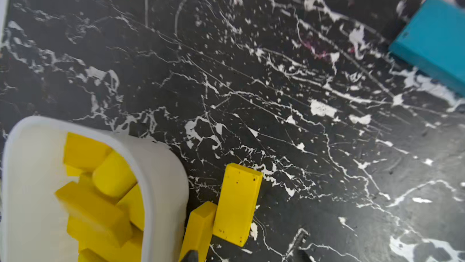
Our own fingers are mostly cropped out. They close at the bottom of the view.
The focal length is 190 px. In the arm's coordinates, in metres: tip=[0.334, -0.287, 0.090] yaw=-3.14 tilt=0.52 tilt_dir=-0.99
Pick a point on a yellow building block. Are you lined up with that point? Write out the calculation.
Yellow building block: at (242, 179)
Where the gripper would land: (273, 210)
Error right in the image: about -0.023 m
Error up in the image: about 0.026 m
Image right, in the arm's axes = (cos(yaw), sin(yaw)) = (cos(-3.14), sin(-3.14)) = (-1.000, -0.002)
Image up, in the arm's axes = (-sin(yaw), cos(yaw)) = (0.002, -1.000)
Move = error right * image right + error up * image up = -0.023 * (-1.000, -0.002) + 0.026 * (0.002, -1.000) = (0.023, -0.026) m
Target = tip + move = (0.334, -0.287) + (0.023, -0.026) = (0.357, -0.313) m
Distance to move = sqrt(0.023^2 + (-0.026)^2) = 0.035 m
Lined up (within 0.02 m)? 0.035 >= 0.02, so no
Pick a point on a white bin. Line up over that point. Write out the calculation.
White bin: at (38, 250)
Where the gripper would land: (273, 210)
Error right in the image: about -0.229 m
Error up in the image: about -0.047 m
Image right, in the arm's axes = (cos(yaw), sin(yaw)) = (cos(-3.14), sin(-3.14)) = (-1.000, -0.002)
Image up, in the arm's axes = (-sin(yaw), cos(yaw)) = (0.002, -1.000)
Move = error right * image right + error up * image up = -0.229 * (-1.000, -0.002) + (-0.047) * (0.002, -1.000) = (0.229, 0.047) m
Target = tip + move = (0.334, -0.287) + (0.229, 0.047) = (0.563, -0.240) m
Distance to move = sqrt(0.229^2 + 0.047^2) = 0.234 m
Lined up before moving (within 0.02 m)? 0.234 >= 0.02, so no
